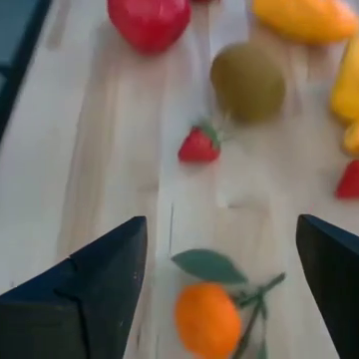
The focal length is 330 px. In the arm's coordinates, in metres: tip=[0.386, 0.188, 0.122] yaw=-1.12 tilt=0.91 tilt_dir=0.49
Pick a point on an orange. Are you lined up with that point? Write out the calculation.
Orange: at (207, 319)
Spot straight below the gripper: (224, 293)
Offset right in the image: about -0.010 m
Offset up in the image: about -0.014 m
Image right, in the arm's axes = (cos(yaw), sin(yaw)) = (cos(-1.12), sin(-1.12)) = (0.436, -0.900)
Image up, in the arm's axes = (-sin(yaw), cos(yaw)) = (0.900, 0.436)
Move = offset right * image right + offset up * image up = -0.010 * (0.436, -0.900) + (-0.014) * (0.900, 0.436) = (-0.017, 0.003) m
New position = tip + move = (0.386, 0.188) + (-0.017, 0.003) = (0.369, 0.191) m
Length of the move = sqrt((-0.017)^2 + 0.003^2) = 0.017 m
Lined up (within 0.02 m)? 0.017 < 0.02, so yes
